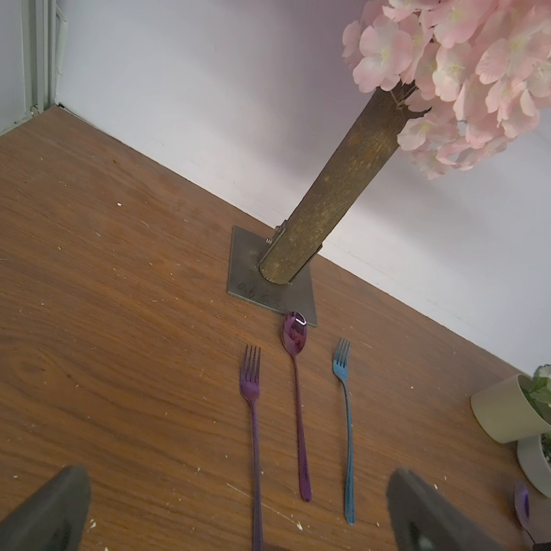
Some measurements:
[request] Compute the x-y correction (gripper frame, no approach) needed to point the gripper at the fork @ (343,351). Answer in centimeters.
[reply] 16.8 cm to the right, 19.6 cm down.
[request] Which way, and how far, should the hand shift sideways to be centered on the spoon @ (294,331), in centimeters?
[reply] 8.2 cm to the right.
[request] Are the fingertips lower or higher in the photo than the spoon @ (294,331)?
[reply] Lower.
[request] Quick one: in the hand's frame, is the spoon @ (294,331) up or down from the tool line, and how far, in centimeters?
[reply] 14.4 cm down.
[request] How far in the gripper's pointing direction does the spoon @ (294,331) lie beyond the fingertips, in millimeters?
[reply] 303 mm.
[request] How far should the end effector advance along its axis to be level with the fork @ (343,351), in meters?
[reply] 0.334 m.
